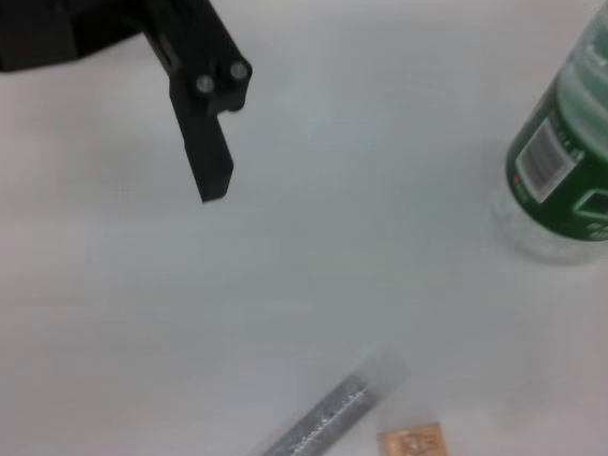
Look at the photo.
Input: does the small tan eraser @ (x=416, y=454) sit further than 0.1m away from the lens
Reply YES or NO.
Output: YES
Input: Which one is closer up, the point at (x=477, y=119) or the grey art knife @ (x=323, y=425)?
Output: The grey art knife @ (x=323, y=425)
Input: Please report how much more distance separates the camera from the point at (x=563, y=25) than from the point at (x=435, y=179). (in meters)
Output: 0.047m
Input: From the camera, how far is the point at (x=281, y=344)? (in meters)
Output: 0.256m
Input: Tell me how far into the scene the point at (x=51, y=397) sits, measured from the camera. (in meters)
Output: 0.244m
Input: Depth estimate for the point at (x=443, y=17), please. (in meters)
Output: 0.337m
